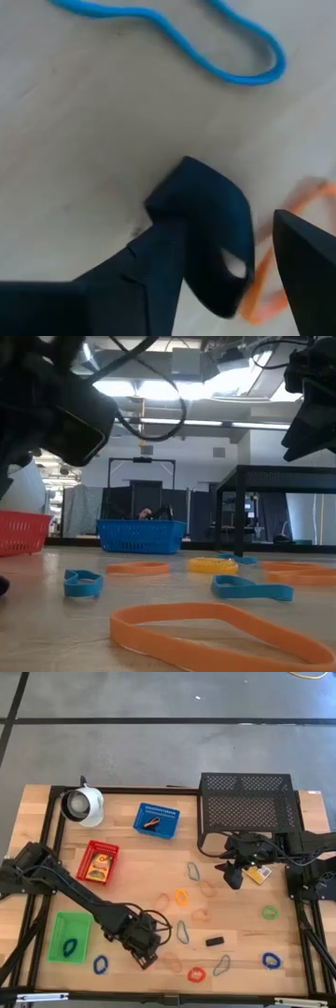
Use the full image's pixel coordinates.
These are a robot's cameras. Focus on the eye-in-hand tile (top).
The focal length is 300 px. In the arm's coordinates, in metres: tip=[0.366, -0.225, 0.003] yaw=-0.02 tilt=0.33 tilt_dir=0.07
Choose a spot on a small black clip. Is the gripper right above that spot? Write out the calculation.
Small black clip: pixel (209, 229)
Going straight down, the gripper lands at: (228, 223)
Error right in the picture ≈ -0.009 m
Error up in the picture ≈ 0.001 m
Picture right, in the arm's axes = (cos(yaw), sin(yaw)) = (cos(-0.02), sin(-0.02)) = (1.000, -0.020)
Picture up, in the arm's axes = (-sin(yaw), cos(yaw)) = (0.020, 1.000)
Move = error right · picture right + error up · picture up = -0.009 · (1.000, -0.020) + 0.001 · (0.020, 1.000) = (-0.009, 0.001) m
Target = tip + move = (0.366, -0.225) + (-0.009, 0.001) = (0.357, -0.224) m
Distance to move = √((-0.009)² + 0.001²) = 0.009 m
Lined up (within 0.02 m)? 0.009 < 0.02, so yes
